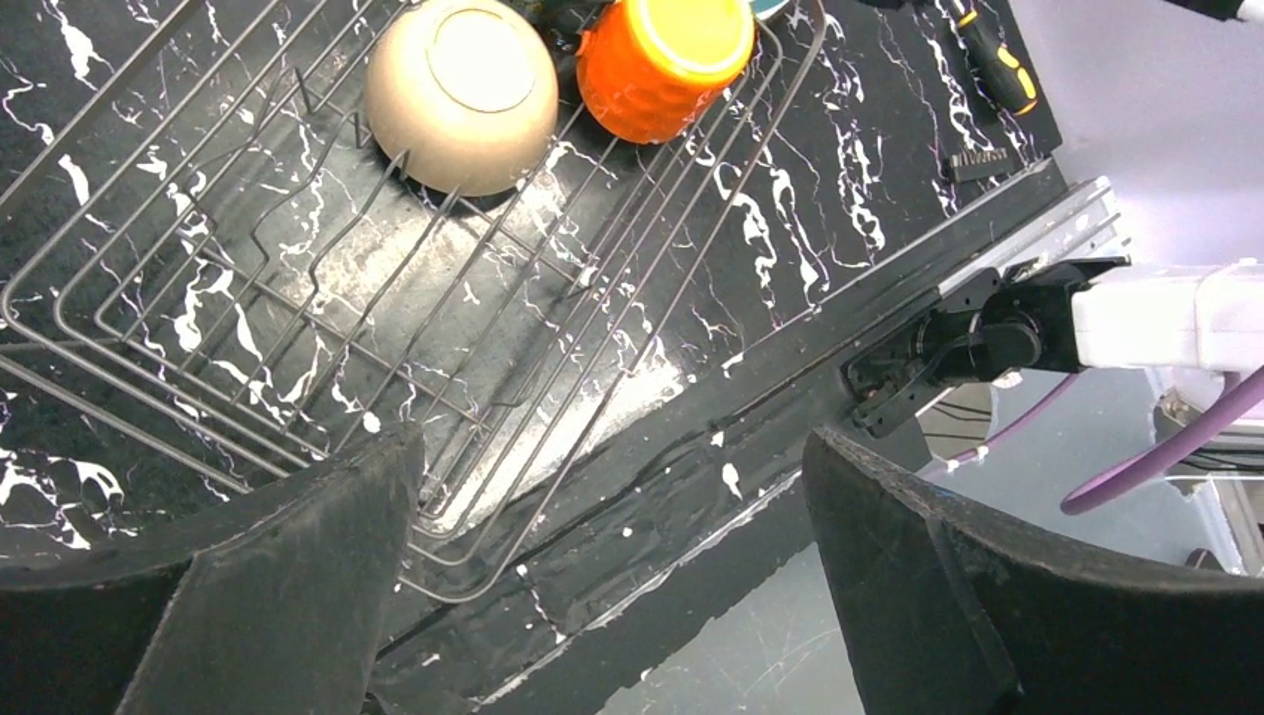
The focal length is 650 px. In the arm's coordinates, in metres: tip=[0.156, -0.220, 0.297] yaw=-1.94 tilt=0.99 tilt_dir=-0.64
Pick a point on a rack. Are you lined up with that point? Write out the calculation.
Rack: at (300, 304)
Where the gripper would land if lowered straight down: (447, 417)
Error right in the picture: about -0.087 m
Error up in the picture: about 0.068 m
Picture right, in the arm's axes = (cos(yaw), sin(yaw)) = (cos(-1.94), sin(-1.94)) = (-0.361, -0.933)
Picture up, in the arm's axes = (-sin(yaw), cos(yaw)) = (0.933, -0.361)
Move = error right * picture right + error up * picture up = -0.087 * (-0.361, -0.933) + 0.068 * (0.933, -0.361) = (0.095, 0.057) m
New position = tip + move = (0.156, -0.220) + (0.095, 0.057) = (0.251, -0.163) m
Length of the move = sqrt(0.095^2 + 0.057^2) = 0.111 m
Lined up (within 0.02 m)? 0.111 >= 0.02, so no
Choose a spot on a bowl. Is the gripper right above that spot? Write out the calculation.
Bowl: at (462, 75)
Where the gripper would land if lowered straight down: (447, 417)
Error right in the picture: about -0.008 m (measured parallel to the ground, though from here the point appears right of the landing spot)
Error up in the picture: about 0.180 m
Picture right, in the arm's axes = (cos(yaw), sin(yaw)) = (cos(-1.94), sin(-1.94)) = (-0.361, -0.933)
Picture up, in the arm's axes = (-sin(yaw), cos(yaw)) = (0.933, -0.361)
Move = error right * picture right + error up * picture up = -0.008 * (-0.361, -0.933) + 0.180 * (0.933, -0.361) = (0.171, -0.058) m
New position = tip + move = (0.156, -0.220) + (0.171, -0.058) = (0.327, -0.278) m
Length of the move = sqrt(0.171^2 + (-0.058)^2) = 0.181 m
Lined up (within 0.02 m)? 0.181 >= 0.02, so no
